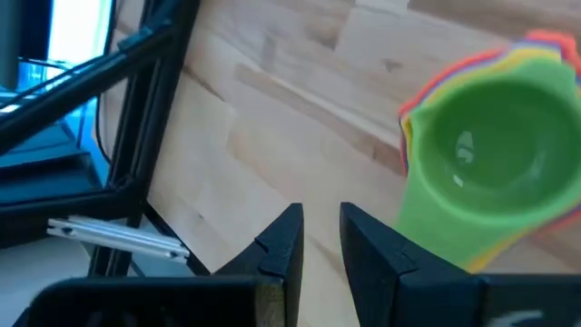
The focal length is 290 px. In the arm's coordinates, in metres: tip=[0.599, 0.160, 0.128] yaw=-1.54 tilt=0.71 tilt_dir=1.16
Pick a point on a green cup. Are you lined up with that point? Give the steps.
Green cup: pixel (490, 154)
Where the gripper would land, going straight down: (419, 180)
Gap right in the image ≈ 0.045 m
Gap up in the image ≈ 0.021 m
Image right, in the arm's axes = (cos(yaw), sin(yaw)) = (cos(-1.54), sin(-1.54)) = (0.031, -1.000)
Image up, in the arm's axes = (-sin(yaw), cos(yaw)) = (1.000, 0.031)
Move = gap right × image right + gap up × image up = 0.045 × (0.031, -1.000) + 0.021 × (1.000, 0.031) = (0.022, -0.044) m
Goal = tip + move = (0.599, 0.160) + (0.022, -0.044) = (0.621, 0.116) m
Length of the move = √(0.022² + (-0.044)²) = 0.049 m
Lined up (within 0.02 m)? 0.049 ≥ 0.02, so no
